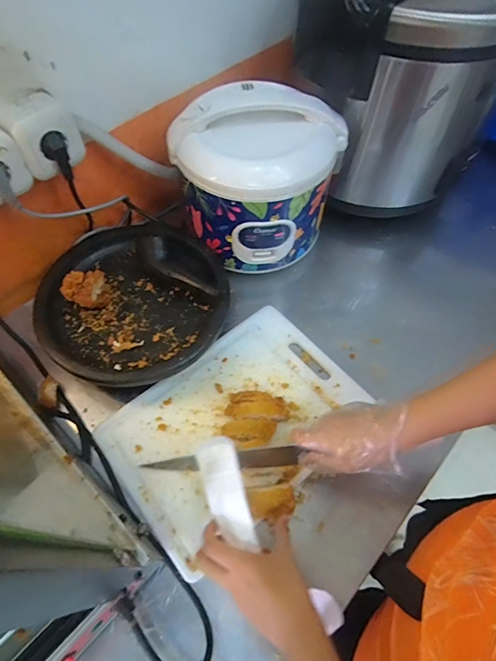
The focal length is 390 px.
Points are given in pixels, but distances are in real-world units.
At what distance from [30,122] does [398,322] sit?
0.613 meters

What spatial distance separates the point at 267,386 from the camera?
0.589 metres

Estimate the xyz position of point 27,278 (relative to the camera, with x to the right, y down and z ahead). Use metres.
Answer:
(-0.381, -0.090, 0.672)

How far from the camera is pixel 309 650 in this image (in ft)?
1.138

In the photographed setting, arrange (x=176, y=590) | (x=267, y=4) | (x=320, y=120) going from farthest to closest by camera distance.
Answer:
(x=267, y=4)
(x=320, y=120)
(x=176, y=590)

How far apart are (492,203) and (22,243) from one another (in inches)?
36.24

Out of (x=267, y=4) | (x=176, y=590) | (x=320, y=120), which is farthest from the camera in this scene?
(x=267, y=4)

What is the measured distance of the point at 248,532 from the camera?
421 mm

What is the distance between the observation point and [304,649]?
1.139 ft

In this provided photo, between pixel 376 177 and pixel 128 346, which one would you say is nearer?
pixel 128 346

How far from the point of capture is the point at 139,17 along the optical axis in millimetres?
562

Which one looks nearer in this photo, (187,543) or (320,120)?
(187,543)

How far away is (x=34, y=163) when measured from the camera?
500 mm

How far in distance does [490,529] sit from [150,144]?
2.197ft

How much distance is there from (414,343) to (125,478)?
19.50 inches

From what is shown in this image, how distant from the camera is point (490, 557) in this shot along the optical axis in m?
0.276

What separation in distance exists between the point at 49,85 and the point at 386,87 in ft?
1.537

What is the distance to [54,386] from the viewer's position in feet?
1.902

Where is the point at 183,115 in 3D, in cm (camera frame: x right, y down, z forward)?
(-9.4, -31.1, 56.2)

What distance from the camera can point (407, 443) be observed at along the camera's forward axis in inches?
16.08

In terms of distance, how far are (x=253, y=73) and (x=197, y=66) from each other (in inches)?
3.97

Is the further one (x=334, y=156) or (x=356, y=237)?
(x=356, y=237)

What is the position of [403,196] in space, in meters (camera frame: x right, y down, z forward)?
(0.289, -0.249, 0.721)
